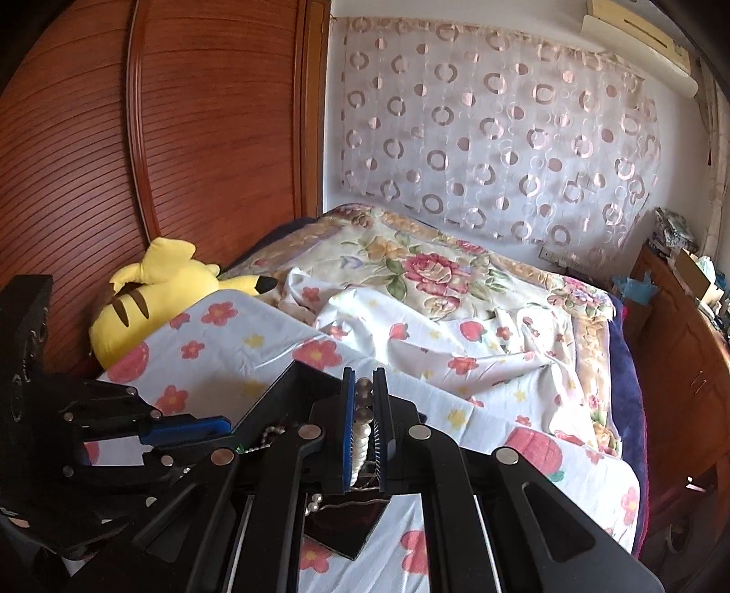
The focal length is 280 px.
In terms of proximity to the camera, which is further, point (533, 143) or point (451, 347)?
point (533, 143)

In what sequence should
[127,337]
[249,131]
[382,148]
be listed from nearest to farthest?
[127,337], [249,131], [382,148]

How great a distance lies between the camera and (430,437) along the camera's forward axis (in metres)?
0.076

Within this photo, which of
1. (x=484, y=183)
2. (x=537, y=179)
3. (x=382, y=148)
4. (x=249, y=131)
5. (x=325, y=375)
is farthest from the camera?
(x=382, y=148)

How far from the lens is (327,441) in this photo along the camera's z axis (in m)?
0.079

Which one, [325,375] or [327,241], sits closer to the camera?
[325,375]

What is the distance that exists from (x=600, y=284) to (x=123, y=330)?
7.531 feet

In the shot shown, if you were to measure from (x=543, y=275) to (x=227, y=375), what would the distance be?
120.2 centimetres

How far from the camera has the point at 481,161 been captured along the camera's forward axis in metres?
1.528

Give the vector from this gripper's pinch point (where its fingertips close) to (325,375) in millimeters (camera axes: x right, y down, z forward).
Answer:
(-34, 21, 107)

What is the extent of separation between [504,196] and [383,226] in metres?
1.003

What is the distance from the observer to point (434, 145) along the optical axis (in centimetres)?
160.9

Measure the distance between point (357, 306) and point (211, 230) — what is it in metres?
0.608

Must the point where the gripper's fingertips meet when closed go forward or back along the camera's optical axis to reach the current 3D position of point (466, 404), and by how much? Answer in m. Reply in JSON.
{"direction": "forward", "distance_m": 0.150}

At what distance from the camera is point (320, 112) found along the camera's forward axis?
5.538 ft

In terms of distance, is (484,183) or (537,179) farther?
(484,183)

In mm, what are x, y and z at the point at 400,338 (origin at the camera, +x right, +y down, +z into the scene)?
(88, 74, 667)

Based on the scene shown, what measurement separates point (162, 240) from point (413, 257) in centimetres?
85.5

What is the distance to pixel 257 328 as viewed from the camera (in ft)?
1.168

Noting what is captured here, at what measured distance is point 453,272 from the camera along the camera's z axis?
40.00 inches

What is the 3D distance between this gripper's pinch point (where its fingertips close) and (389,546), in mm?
163

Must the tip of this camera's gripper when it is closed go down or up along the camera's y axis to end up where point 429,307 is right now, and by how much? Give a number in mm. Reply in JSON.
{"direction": "up", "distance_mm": 39}

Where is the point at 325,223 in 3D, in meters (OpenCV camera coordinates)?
(-0.170, -0.373, 1.195)

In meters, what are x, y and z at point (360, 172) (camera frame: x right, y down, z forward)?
(-0.023, -1.031, 1.971)

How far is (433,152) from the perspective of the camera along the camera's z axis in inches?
64.77

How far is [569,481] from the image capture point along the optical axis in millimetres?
193

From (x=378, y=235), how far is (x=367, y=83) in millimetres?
1340
